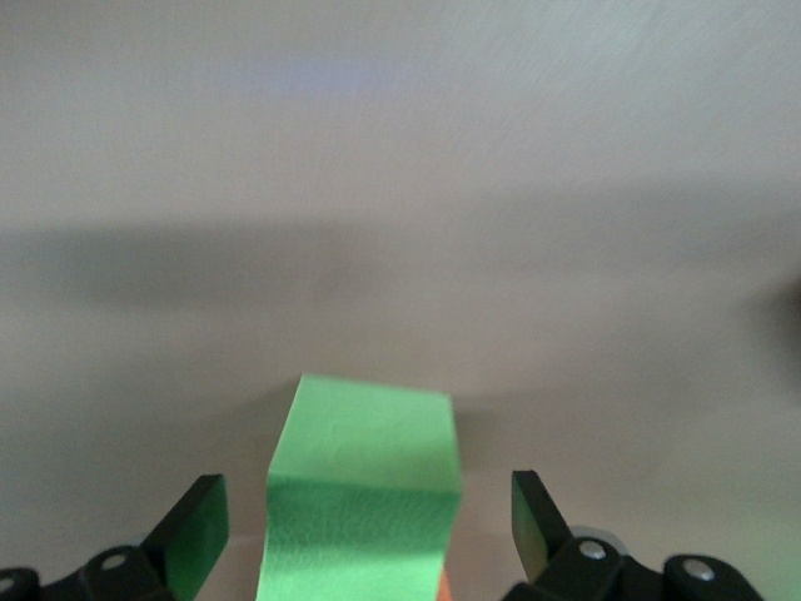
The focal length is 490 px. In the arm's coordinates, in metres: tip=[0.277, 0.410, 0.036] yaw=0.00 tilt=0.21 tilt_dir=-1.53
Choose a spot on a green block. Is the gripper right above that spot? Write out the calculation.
Green block: at (366, 481)
Going straight down, the gripper lands at: (371, 478)
Offset right in the image ≈ -0.001 m
Offset up in the image ≈ 0.016 m
Image right, in the arm's axes = (cos(yaw), sin(yaw)) = (cos(0.00), sin(0.00)) = (1.000, 0.000)
Image up, in the arm's axes = (-sin(yaw), cos(yaw)) = (0.000, 1.000)
Move = offset right × image right + offset up × image up = -0.001 × (1.000, 0.000) + 0.016 × (0.000, 1.000) = (-0.001, 0.016) m
New position = tip + move = (0.277, 0.410) + (-0.001, 0.016) = (0.276, 0.426) m
Length of the move = √((-0.001)² + 0.016²) = 0.016 m
Lined up (within 0.02 m)? 0.016 < 0.02, so yes
